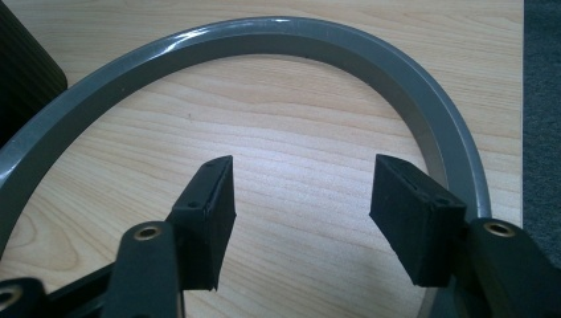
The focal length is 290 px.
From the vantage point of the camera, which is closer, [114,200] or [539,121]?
[114,200]

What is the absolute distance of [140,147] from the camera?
18.1 centimetres

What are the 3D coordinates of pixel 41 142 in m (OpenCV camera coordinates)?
(-0.149, -0.011, 0.178)

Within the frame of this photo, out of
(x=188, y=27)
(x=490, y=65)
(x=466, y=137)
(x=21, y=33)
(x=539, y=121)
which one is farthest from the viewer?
(x=539, y=121)

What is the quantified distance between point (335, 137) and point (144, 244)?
0.383 ft

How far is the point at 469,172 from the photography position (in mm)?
115

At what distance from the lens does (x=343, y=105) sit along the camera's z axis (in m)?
0.170

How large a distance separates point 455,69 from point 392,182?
124mm

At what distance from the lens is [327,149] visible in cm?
15.4

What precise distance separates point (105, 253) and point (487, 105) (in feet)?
0.694

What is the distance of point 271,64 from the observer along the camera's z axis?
0.204m

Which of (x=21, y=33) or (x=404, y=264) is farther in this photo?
(x=21, y=33)

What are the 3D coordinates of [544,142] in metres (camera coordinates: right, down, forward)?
(0.766, -0.051, 0.824)

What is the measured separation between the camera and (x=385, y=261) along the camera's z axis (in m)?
0.116

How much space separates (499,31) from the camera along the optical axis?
182mm

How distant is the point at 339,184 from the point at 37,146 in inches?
7.24

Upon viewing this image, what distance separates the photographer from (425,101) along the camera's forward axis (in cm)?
14.0
